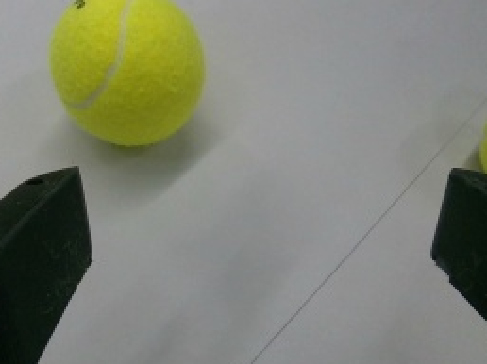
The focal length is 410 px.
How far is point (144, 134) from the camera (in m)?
0.174
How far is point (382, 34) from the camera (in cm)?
26.6
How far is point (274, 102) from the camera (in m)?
0.225
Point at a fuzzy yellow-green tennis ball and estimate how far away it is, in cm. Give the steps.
Position in the image: (125, 49)
Edges: (51, 72), (202, 72)
Size in the image = 202 − 51 = 151 px
Physical size ≈ 6.0 cm
Depth = focal length × physical size ÷ size in the image = 410 × 6.0 ÷ 151 = 16.3 cm
